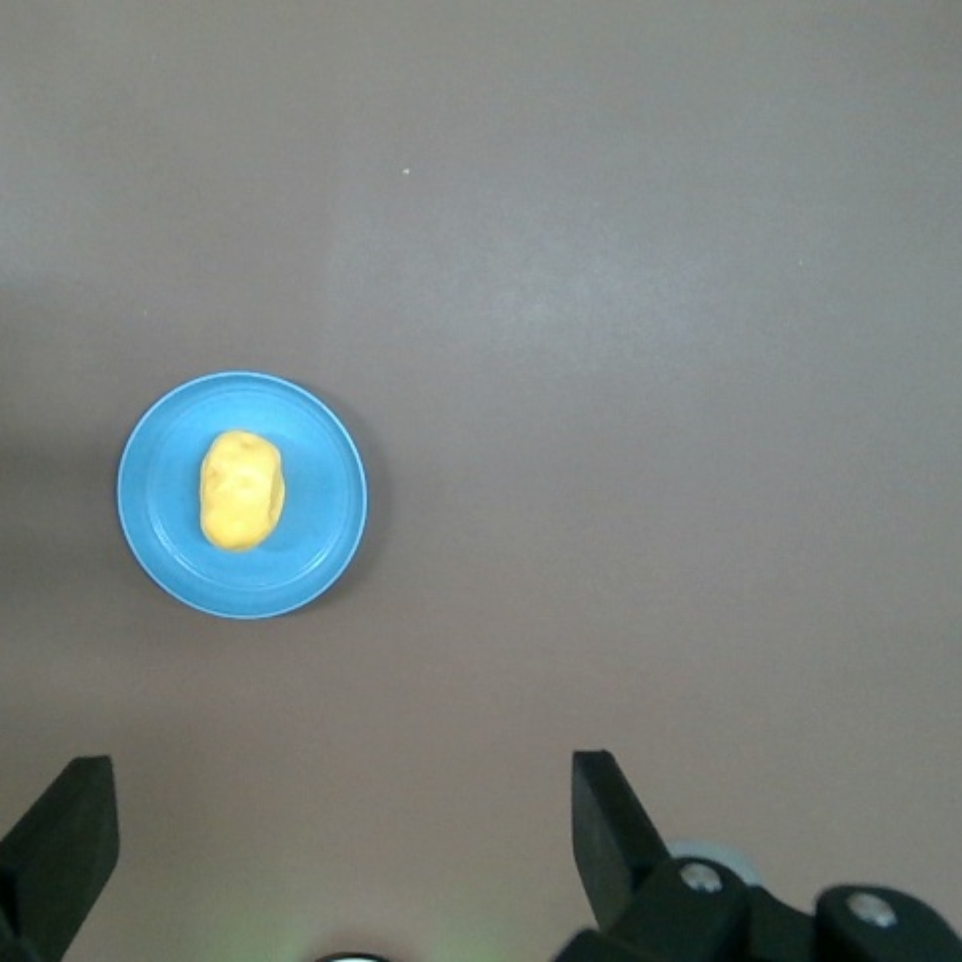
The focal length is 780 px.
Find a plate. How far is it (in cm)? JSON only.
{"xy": [295, 566], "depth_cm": 64.1}
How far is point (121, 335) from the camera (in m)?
0.624
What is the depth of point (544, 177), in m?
0.598
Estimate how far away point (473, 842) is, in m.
0.690
